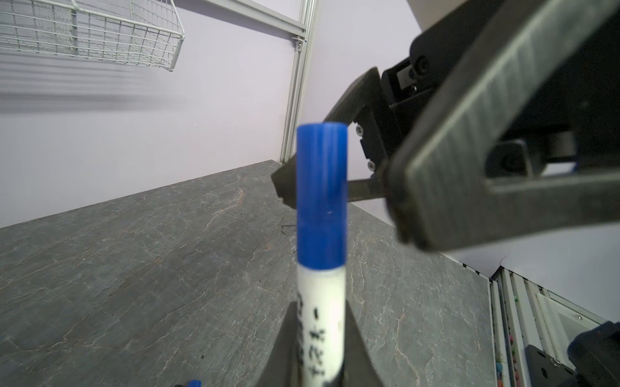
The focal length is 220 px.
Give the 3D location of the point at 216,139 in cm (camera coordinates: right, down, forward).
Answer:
(-26.5, -12.9, 59.4)

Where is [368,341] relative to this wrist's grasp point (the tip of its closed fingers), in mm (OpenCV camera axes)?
(81, 156, 226)

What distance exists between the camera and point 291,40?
67.3cm

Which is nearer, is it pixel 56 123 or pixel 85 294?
pixel 85 294

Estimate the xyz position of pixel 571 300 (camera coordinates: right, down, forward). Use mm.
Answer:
(581, 232, 492)

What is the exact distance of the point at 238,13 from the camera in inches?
19.03

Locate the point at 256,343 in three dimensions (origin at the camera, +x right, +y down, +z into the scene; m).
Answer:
(-0.076, 0.188, 0.286)

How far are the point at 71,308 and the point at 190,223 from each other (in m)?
0.190

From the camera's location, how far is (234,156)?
0.661m

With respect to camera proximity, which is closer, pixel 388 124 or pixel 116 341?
pixel 388 124

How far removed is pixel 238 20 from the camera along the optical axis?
1.707 ft

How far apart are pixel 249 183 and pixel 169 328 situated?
385 millimetres

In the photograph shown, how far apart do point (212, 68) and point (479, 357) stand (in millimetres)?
736

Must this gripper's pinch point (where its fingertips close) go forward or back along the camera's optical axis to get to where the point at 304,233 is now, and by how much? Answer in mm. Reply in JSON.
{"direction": "back", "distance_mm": 41}

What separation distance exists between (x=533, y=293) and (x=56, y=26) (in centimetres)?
89.1

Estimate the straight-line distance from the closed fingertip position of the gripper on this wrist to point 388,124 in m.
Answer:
0.096

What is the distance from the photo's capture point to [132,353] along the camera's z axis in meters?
0.250

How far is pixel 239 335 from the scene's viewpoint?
289mm

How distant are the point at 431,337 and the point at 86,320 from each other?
0.478 m

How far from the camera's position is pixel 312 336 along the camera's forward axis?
5.5cm

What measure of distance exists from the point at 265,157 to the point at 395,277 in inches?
21.52

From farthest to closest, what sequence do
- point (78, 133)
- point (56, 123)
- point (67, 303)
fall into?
point (78, 133) > point (56, 123) > point (67, 303)

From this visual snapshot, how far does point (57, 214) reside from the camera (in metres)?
0.387

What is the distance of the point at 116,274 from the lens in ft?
1.051

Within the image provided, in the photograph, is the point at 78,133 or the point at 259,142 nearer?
the point at 78,133

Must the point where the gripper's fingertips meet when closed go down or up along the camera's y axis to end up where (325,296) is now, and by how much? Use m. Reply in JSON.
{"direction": "up", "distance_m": 0.026}

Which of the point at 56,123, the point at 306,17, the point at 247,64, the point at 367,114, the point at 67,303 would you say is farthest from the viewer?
the point at 306,17
